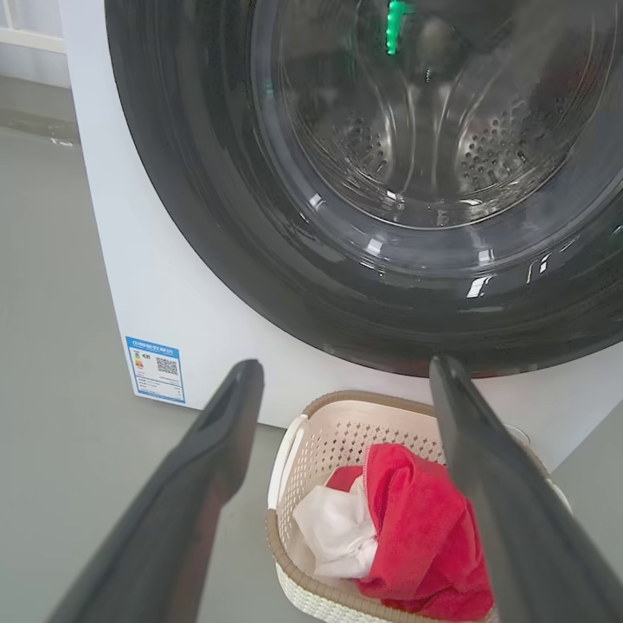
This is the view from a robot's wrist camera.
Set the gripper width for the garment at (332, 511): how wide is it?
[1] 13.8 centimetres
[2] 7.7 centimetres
[2] 7.7 centimetres
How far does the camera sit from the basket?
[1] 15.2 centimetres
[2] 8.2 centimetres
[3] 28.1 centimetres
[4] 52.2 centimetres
[4] 52.2 centimetres
